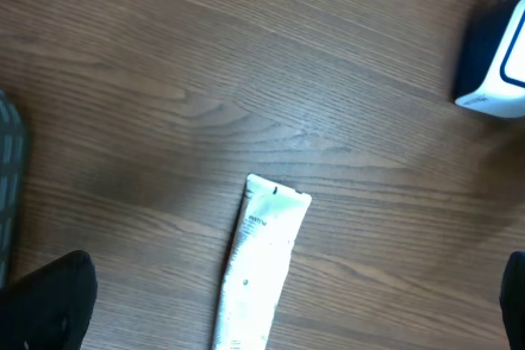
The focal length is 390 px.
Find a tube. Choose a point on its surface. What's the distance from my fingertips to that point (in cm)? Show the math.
Where the fingertips would meet: pixel (289, 274), depth ~ 9.5 cm
Tube: pixel (273, 208), depth ~ 39.1 cm
Ahead = object depth - fingertip depth = 39.1 - 9.5 = 29.6 cm
Right of the fingertips ~ -1.9 cm
Down from the fingertips ~ 3.9 cm
Straight-line distance = sqrt(ahead**2 + right**2 + down**2) = sqrt(29.6**2 + (-1.9)**2 + 3.9**2) = 29.9 cm
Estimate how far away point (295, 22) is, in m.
0.41
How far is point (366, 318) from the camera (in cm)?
43.3
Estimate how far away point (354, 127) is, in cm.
42.8
